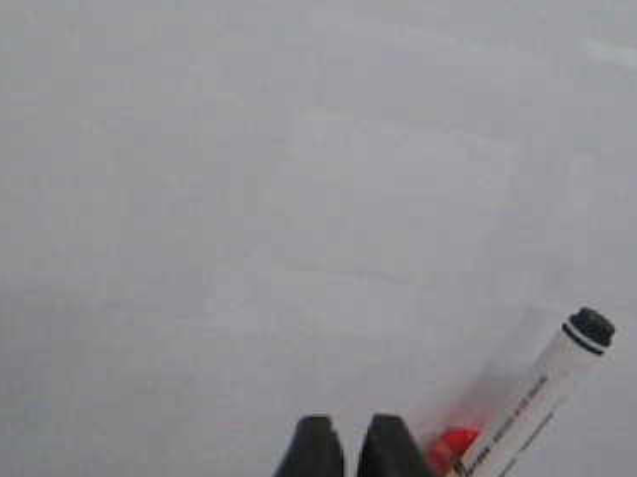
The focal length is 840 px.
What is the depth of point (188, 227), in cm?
25.3
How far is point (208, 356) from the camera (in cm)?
27.5
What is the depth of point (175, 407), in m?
0.282
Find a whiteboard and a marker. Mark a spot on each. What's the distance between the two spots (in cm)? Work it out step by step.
Whiteboard: at (194, 155), depth ≈ 24.4 cm
Marker: at (581, 340), depth ≈ 25.7 cm
Difference across the image ≈ 12.7 cm
Depth difference = 25.7 - 24.4 = 1.3 cm
Total distance = sqrt(difference across the image^2 + depth difference^2) = sqrt(12.7^2 + 1.3^2) = 12.8 cm
